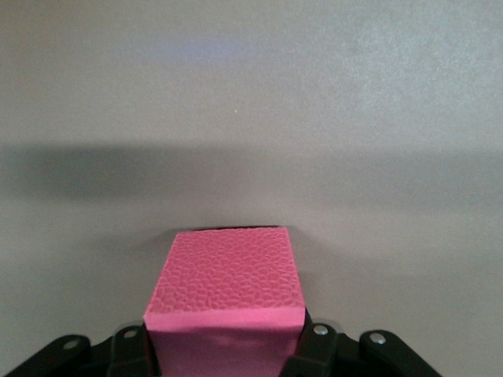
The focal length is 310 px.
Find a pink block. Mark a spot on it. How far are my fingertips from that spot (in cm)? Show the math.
Where the fingertips would meet: pixel (233, 300), depth ≈ 16.4 cm
Pink block: pixel (224, 316), depth ≈ 10.7 cm
Ahead = object depth - fingertip depth = 10.7 - 16.4 = -5.7 cm
Right of the fingertips ≈ 0.1 cm
Down from the fingertips ≈ -1.5 cm
Total distance = sqrt(ahead^2 + right^2 + down^2) = sqrt((-5.7)^2 + 0.1^2 + (-1.5)^2) = 5.9 cm
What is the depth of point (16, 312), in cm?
19.3
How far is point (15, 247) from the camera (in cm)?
18.1
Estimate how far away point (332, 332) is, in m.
0.11
